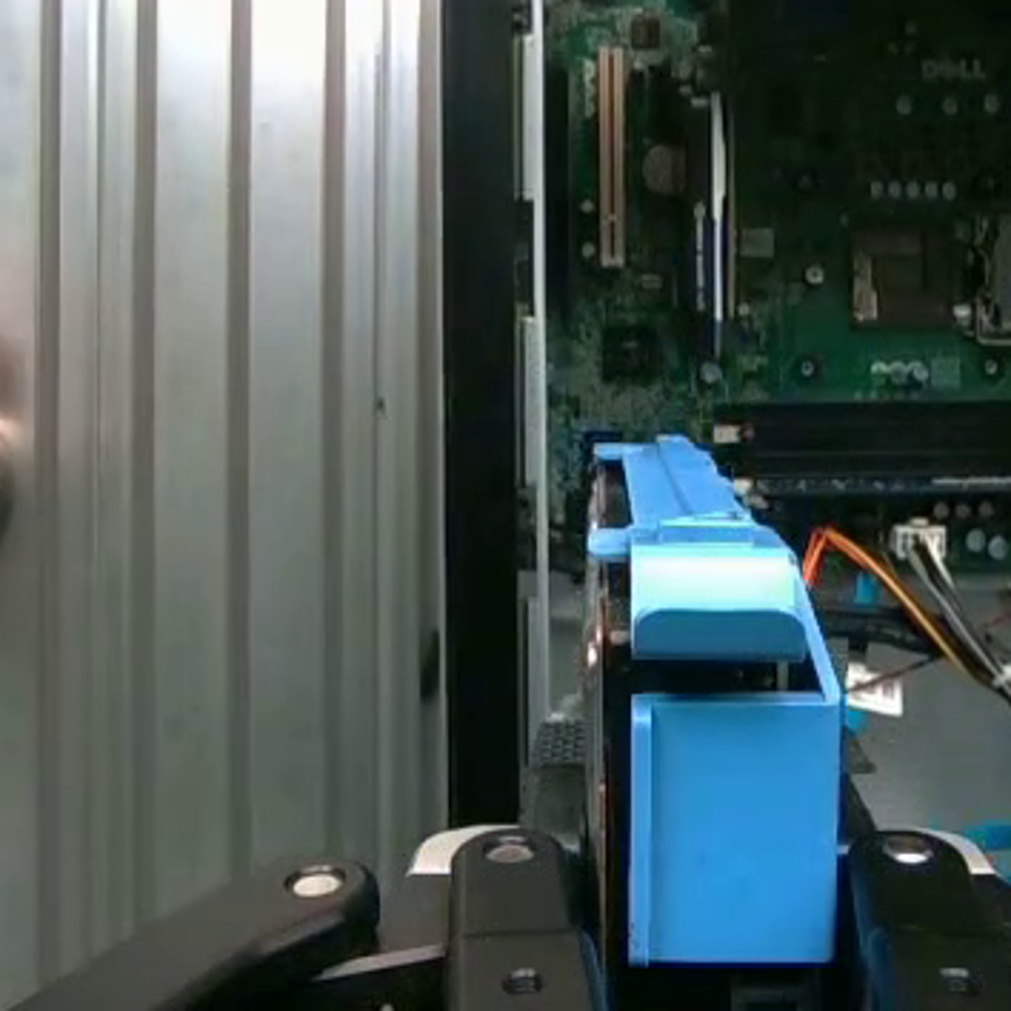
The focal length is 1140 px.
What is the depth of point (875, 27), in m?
0.46
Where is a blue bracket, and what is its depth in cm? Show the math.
Location: (738, 772)
Opposite edges: (631, 711), (838, 691)
Apparent size = √((838 - 631)² + (711 - 691)²) = 208 px
True size ≈ 2.1 cm
Depth = focal length × true size / apparent size = 1140 × 2.1 / 208 = 11.5 cm
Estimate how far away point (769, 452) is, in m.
0.45
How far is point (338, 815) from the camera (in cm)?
47.1
